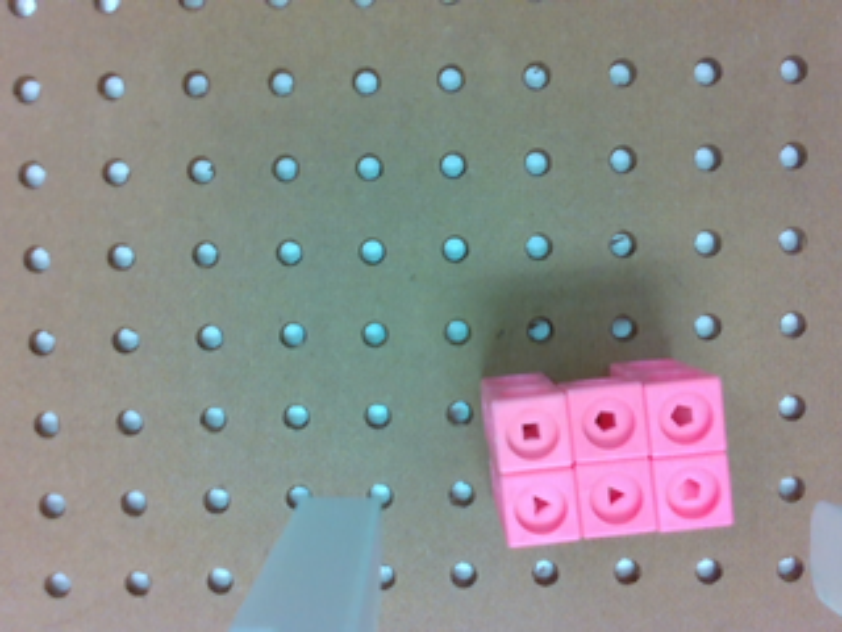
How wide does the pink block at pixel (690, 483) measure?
19 mm

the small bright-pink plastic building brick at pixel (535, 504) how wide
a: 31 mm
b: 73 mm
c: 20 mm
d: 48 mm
c

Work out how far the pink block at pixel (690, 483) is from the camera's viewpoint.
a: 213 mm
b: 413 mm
a

